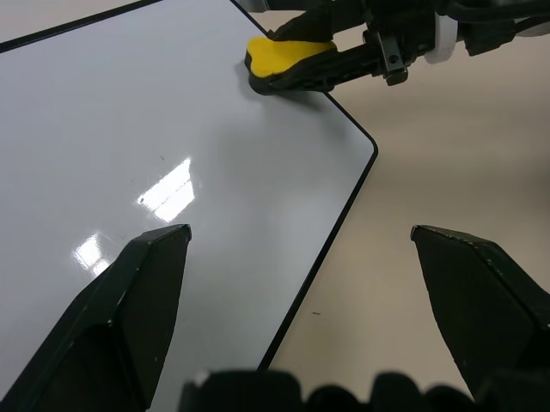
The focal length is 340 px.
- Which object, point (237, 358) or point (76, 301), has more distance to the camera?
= point (237, 358)
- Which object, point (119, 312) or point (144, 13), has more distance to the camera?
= point (144, 13)
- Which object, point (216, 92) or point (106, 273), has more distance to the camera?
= point (216, 92)
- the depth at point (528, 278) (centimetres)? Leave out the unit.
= 6.7
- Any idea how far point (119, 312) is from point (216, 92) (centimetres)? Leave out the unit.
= 18.6
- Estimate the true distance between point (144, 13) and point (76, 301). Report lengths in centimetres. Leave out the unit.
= 21.4
